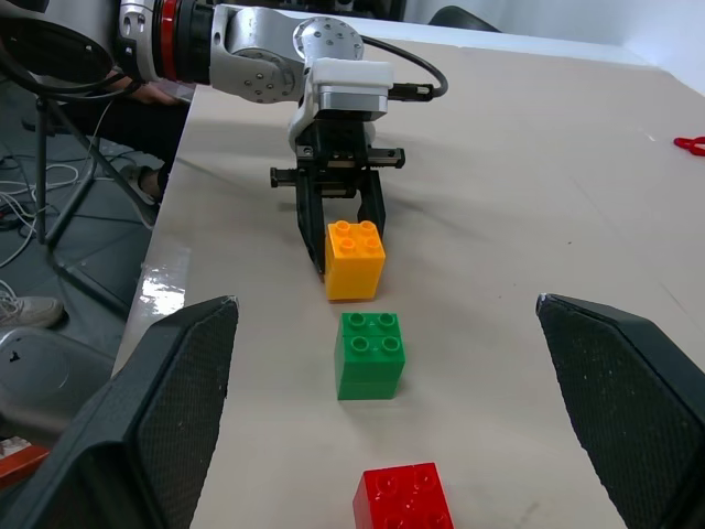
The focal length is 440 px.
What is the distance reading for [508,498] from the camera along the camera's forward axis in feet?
0.669

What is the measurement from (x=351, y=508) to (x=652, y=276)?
0.300 metres

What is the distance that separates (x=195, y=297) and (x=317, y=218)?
94 mm

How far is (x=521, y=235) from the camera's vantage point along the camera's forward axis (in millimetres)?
359

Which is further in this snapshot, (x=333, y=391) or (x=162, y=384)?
(x=333, y=391)

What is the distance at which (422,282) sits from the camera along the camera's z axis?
303mm

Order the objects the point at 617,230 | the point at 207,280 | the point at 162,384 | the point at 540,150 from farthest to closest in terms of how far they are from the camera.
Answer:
the point at 540,150 → the point at 617,230 → the point at 207,280 → the point at 162,384

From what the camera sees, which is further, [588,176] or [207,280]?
[588,176]

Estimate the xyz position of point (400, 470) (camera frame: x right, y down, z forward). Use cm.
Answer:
(2.2, 8.4, 17.5)

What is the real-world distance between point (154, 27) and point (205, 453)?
1.008 feet

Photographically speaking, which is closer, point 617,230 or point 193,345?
point 193,345

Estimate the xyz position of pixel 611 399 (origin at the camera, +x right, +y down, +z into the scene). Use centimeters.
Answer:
(4.6, 2.4, 7.5)

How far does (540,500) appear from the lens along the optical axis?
204 mm

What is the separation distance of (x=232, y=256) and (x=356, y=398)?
13.2 cm

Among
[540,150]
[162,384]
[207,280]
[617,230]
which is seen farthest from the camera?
[540,150]

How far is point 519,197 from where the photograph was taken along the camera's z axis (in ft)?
1.314

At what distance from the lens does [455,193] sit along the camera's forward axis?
0.391 metres

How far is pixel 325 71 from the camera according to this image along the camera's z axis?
0.250 meters

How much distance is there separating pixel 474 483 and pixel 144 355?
7.53 inches

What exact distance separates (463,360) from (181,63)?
0.279 meters

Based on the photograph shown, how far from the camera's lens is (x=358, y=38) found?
0.324 metres

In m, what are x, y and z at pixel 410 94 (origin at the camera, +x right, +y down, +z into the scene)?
(0.045, -0.121, 0.308)

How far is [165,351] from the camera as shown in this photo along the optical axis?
0.069 m
